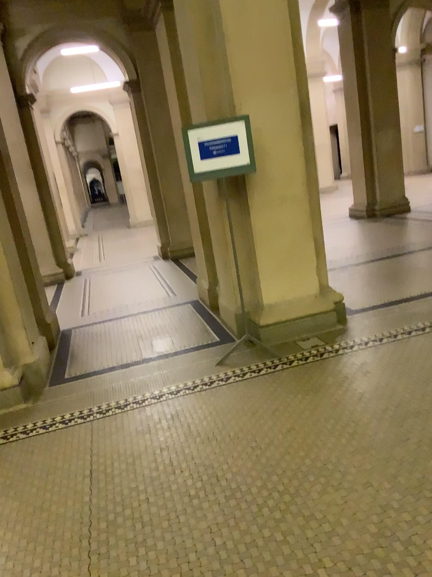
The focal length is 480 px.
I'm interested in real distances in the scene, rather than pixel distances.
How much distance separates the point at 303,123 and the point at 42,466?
3.12 m

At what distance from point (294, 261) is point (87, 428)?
210cm

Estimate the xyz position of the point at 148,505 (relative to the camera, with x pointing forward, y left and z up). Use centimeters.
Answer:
(223, 31, -104)

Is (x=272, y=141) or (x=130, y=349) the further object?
(x=130, y=349)

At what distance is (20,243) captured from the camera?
14.4 feet

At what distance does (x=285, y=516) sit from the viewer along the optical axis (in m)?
2.03

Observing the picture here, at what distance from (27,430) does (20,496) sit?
718 mm

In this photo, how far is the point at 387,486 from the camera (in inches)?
82.7

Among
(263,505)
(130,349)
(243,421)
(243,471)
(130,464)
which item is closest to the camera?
(263,505)

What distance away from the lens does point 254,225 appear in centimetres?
388

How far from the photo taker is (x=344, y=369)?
328 cm

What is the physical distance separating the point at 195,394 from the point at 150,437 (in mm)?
546

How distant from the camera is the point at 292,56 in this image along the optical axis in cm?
383

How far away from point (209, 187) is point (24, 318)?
1846 mm

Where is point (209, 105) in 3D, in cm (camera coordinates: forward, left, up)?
(394, 5, 145)

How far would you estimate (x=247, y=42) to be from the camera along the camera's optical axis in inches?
142

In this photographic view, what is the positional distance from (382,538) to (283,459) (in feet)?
2.13

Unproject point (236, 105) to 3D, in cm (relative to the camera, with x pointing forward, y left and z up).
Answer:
(375, -17, 138)

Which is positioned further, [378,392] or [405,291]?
[405,291]

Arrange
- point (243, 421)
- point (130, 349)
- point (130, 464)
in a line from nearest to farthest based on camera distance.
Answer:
point (130, 464) → point (243, 421) → point (130, 349)

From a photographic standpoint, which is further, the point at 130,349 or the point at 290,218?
the point at 130,349

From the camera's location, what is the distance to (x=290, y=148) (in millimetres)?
3809

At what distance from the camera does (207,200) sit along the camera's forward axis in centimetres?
401
